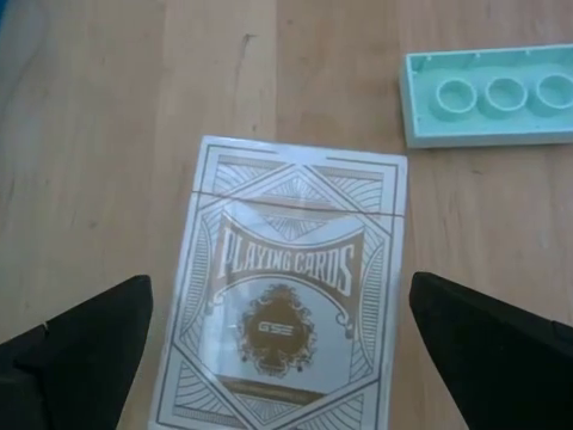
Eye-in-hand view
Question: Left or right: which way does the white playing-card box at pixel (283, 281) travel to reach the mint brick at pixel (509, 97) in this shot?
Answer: right

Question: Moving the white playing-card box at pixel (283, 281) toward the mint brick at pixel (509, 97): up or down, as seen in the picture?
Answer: up

